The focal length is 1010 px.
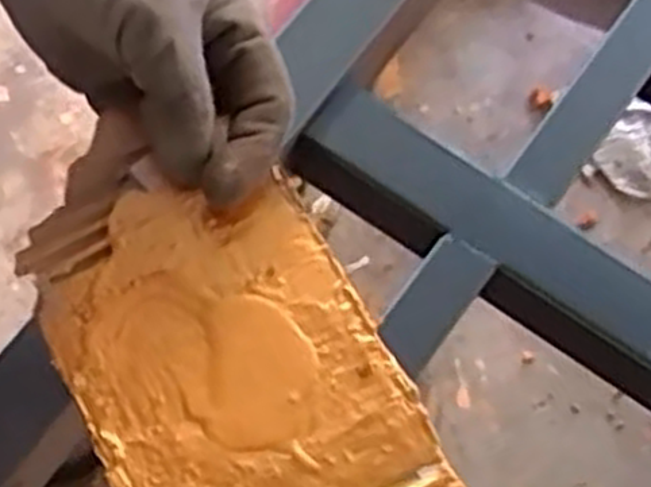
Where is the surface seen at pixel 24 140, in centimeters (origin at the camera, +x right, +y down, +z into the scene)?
(-41.0, -13.9, 137.5)

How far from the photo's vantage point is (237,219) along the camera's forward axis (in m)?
0.378

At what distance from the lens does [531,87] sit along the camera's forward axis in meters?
1.505

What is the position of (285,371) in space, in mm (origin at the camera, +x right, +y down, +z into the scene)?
(-14, 46, 358)

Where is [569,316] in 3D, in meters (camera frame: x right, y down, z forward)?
(0.114, 0.036, 0.491)

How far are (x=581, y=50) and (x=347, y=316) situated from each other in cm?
120.1

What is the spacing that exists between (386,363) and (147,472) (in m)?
0.093

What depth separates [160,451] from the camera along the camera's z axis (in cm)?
34.4

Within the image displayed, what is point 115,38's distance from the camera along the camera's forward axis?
356mm

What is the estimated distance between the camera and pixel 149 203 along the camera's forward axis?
380 mm

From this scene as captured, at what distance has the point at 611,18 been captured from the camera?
62.5 cm

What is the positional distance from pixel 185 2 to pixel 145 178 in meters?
0.066

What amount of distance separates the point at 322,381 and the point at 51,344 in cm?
9.9

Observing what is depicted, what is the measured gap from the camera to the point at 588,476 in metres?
1.331

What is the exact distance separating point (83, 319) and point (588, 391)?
101.5 cm

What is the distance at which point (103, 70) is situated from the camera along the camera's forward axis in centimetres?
38.6

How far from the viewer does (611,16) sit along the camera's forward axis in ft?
2.052
